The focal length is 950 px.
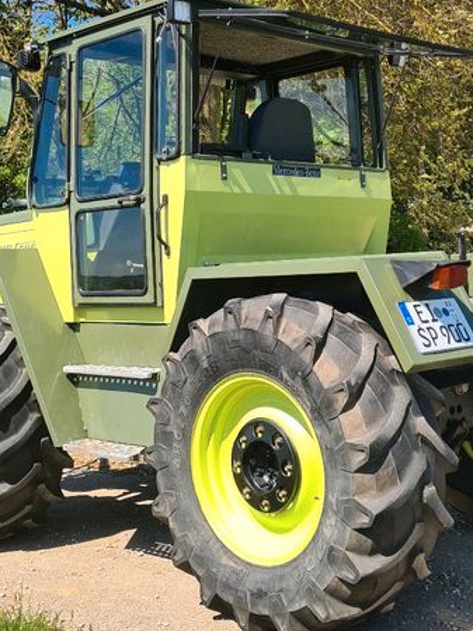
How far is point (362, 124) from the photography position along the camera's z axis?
5.53 metres

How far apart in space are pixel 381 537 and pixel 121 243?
2.24 metres

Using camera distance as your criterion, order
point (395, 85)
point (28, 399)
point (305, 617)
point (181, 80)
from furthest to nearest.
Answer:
point (395, 85), point (28, 399), point (181, 80), point (305, 617)

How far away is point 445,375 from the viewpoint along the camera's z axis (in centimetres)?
435

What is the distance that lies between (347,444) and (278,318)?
0.62 m

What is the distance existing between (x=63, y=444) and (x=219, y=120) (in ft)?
6.55

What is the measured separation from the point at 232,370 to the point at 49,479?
1.88m

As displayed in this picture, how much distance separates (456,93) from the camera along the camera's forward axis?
13986 mm

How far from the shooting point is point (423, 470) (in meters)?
3.67

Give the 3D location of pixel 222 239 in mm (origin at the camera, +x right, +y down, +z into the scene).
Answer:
(-69, -384, 4804)

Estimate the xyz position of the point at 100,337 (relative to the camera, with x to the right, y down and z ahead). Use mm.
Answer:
(-763, 124, 5398)

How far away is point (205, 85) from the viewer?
5.02 meters

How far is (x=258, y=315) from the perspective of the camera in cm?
401

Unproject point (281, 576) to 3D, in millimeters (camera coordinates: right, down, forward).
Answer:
(184, 1053, 3883)

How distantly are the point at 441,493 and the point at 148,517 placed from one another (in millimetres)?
2713

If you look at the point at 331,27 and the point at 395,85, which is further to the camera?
the point at 395,85

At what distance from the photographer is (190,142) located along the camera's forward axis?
4.61 m

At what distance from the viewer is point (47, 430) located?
18.0 feet

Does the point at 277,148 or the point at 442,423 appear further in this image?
the point at 277,148

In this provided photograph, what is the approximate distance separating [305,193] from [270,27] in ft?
2.89

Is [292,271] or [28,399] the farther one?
[28,399]

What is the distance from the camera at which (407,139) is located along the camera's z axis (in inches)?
536

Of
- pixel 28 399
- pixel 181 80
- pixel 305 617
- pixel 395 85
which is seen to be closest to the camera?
pixel 305 617
